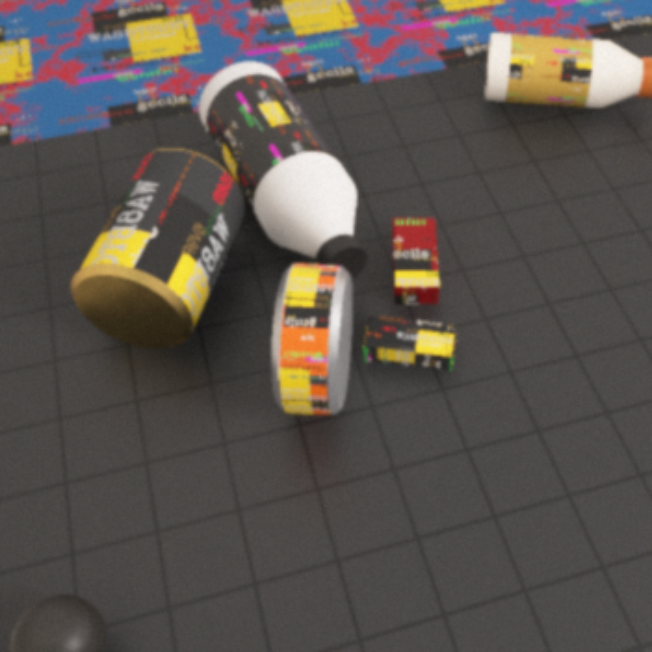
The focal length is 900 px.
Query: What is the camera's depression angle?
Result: 51 deg
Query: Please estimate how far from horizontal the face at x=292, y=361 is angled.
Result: 54 deg
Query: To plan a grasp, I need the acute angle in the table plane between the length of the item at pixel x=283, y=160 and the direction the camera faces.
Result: 20 deg
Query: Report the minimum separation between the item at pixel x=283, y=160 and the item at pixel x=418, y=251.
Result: 0.02 m
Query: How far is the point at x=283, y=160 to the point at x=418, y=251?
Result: 0.10 m
